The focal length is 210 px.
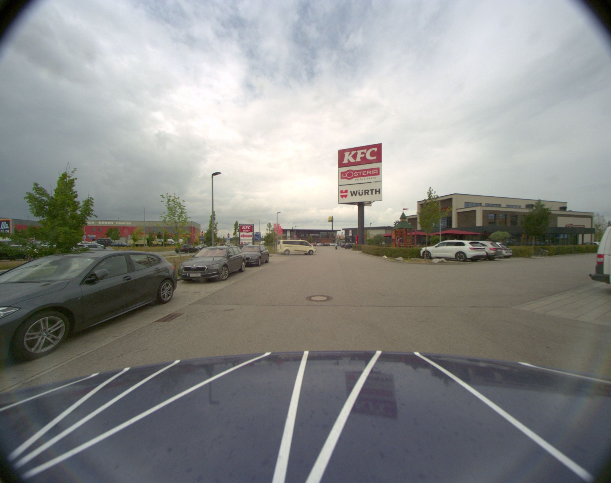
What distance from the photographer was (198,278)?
8.10 m

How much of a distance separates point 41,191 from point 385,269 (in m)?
16.7

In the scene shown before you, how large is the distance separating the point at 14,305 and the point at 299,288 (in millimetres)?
6235

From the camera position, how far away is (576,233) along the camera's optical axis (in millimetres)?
31723

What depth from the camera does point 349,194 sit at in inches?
1616

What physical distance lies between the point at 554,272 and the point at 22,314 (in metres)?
18.6

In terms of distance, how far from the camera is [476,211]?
3245cm

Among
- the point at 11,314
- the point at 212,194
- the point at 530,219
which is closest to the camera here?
the point at 11,314

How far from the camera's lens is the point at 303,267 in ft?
46.6

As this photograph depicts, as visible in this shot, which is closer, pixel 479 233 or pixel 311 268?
pixel 311 268

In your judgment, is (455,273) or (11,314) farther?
(455,273)

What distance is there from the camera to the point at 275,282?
9199mm

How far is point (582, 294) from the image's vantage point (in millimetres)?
6588

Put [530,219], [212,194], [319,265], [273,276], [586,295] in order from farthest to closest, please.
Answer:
1. [530,219]
2. [319,265]
3. [212,194]
4. [273,276]
5. [586,295]

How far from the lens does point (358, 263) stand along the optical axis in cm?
1689

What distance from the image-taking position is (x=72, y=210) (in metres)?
9.14

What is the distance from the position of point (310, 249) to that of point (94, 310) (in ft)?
84.0

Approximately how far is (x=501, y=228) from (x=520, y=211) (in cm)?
1254

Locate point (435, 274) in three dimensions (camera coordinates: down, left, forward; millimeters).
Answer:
(1566, -6655, 11082)

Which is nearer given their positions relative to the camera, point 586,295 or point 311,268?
point 586,295

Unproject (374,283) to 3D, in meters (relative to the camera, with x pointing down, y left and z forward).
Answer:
(1.59, -2.70, 8.58)

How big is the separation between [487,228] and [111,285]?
35.1 metres

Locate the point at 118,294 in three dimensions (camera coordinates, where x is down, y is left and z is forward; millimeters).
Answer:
(1000, 3712, 4243)
